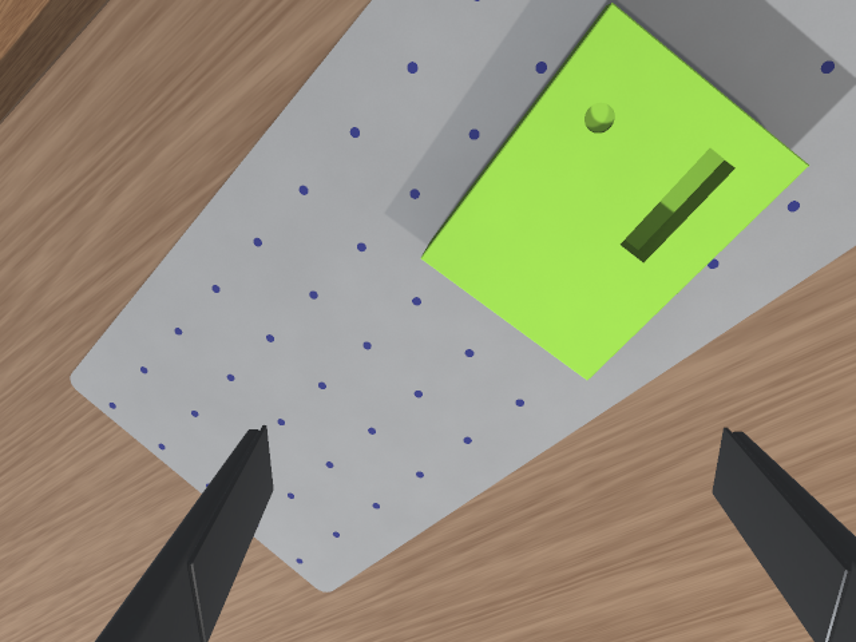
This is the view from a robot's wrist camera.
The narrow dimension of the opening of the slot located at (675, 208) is 12 millimetres.
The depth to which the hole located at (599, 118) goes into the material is 3 millimetres.
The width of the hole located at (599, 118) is 11 millimetres.
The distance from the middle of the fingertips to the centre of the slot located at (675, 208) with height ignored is 60 millimetres.
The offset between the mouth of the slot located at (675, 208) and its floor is 17 millimetres.
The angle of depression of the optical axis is 63 deg.
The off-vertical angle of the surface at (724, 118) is 90 deg.
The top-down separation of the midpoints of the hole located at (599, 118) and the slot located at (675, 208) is 45 millimetres.
